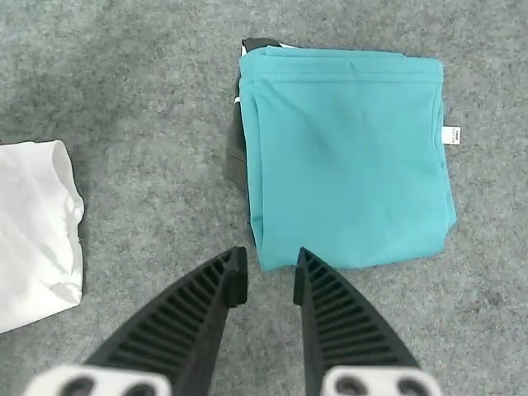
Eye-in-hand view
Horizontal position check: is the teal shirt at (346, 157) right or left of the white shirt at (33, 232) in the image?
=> Right
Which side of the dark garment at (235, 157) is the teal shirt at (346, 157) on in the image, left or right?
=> Right
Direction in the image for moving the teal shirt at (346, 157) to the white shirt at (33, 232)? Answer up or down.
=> Down
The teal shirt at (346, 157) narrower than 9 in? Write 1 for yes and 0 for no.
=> 1
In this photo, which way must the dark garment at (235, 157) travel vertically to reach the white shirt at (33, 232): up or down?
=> Down
